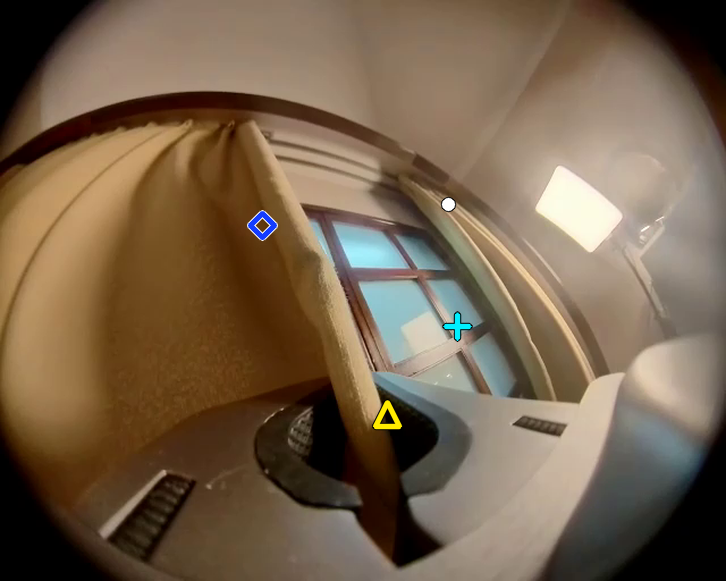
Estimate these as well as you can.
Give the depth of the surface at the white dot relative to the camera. 73.5 cm
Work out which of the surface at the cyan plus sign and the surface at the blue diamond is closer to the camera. the surface at the blue diamond
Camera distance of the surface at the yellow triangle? 6.4 cm
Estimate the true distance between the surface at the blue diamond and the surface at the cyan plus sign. 56.8 cm
